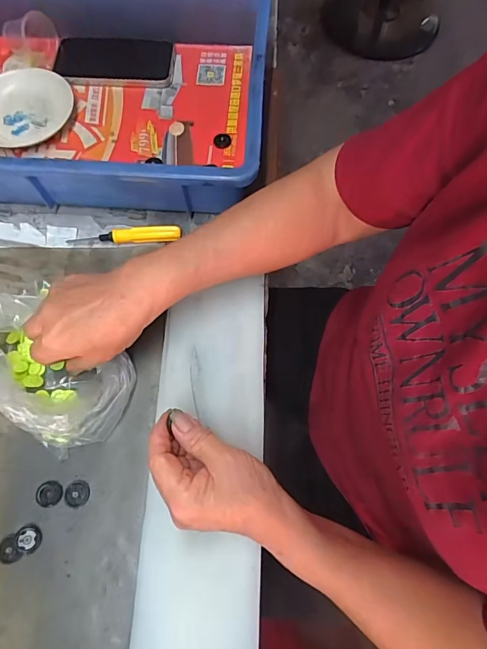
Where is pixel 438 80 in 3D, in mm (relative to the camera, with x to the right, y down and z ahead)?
(624, -778, 1275)

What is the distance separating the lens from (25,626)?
0.989ft

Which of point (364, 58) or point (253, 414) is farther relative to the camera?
point (364, 58)

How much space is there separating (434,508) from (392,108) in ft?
4.267

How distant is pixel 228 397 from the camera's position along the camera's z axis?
1.170ft

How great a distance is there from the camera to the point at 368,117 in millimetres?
1264

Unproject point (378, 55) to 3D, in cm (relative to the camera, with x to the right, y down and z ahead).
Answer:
(45.8, -91.1, 135.2)

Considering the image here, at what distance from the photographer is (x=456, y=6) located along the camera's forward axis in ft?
4.684

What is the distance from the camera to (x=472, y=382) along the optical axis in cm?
23.8

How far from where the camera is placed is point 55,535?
1.056 feet

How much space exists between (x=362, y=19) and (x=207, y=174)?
139.6cm

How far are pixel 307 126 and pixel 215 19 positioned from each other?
82.7 cm

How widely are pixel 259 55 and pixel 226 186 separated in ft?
0.504

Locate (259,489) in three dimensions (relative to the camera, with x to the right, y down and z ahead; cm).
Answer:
(1.1, 11.3, 27.5)

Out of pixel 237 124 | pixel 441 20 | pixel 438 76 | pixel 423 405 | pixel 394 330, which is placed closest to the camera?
pixel 423 405

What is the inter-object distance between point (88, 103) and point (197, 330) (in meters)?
0.321

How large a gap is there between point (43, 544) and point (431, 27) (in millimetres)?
1879

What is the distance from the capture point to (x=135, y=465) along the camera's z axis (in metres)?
0.339

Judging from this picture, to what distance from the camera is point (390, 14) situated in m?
1.350

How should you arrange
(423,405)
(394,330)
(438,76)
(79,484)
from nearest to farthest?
(423,405) → (394,330) → (79,484) → (438,76)

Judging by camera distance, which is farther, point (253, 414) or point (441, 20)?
point (441, 20)

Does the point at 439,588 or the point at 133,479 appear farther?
the point at 133,479

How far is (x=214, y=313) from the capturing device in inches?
15.00
